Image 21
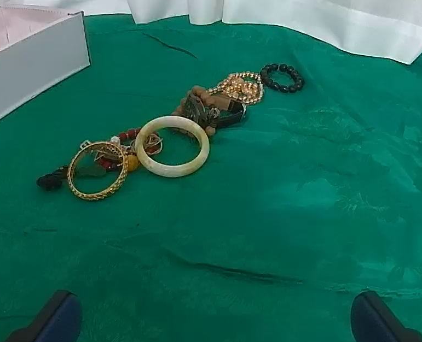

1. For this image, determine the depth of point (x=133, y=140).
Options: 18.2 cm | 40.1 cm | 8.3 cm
40.1 cm
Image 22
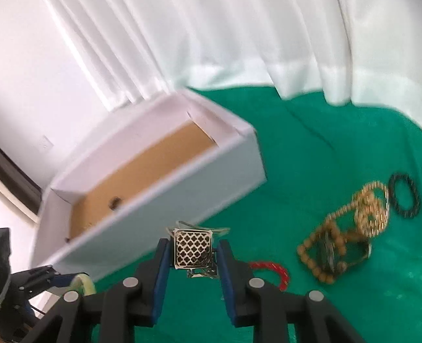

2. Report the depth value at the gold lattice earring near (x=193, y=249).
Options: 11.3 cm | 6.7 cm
11.3 cm
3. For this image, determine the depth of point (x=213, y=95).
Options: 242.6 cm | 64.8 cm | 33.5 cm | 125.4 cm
64.8 cm
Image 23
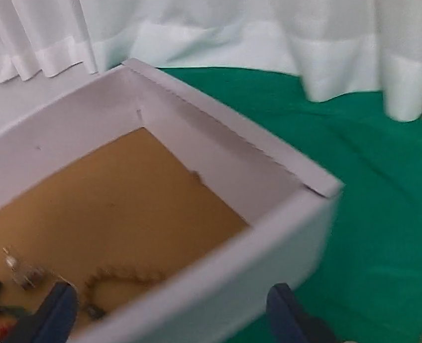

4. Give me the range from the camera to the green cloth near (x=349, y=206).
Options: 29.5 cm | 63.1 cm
29.5 cm
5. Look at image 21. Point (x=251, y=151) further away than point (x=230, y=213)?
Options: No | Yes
Yes
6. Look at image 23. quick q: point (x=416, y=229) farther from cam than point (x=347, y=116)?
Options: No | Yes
No
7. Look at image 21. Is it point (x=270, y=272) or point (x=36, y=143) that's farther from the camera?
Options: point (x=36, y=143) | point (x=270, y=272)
point (x=36, y=143)
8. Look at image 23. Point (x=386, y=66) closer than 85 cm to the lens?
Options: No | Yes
Yes
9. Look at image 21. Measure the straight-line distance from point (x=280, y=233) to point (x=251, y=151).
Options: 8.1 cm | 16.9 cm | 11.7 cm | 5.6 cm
11.7 cm
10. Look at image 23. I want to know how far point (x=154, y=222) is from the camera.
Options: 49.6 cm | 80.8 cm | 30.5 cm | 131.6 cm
30.5 cm
